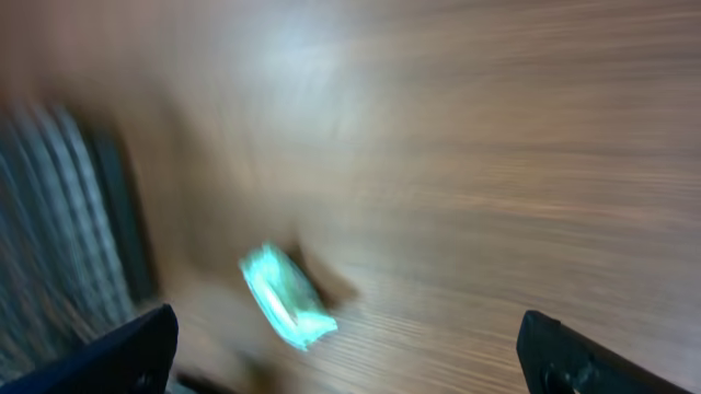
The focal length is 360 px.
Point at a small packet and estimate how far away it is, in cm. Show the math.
Pixel: (280, 288)
Opposite edges: (263, 311), (308, 281)
Span in pixels = sqrt((308 - 263)**2 + (311 - 281)**2) = 54 px
True span ~ 6.0 cm
Distance = focal length * true span / span in pixels = 360 * 6.0 / 54 = 40.0 cm
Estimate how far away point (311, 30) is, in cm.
33.4
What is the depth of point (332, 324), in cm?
41.1
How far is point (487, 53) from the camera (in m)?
0.27
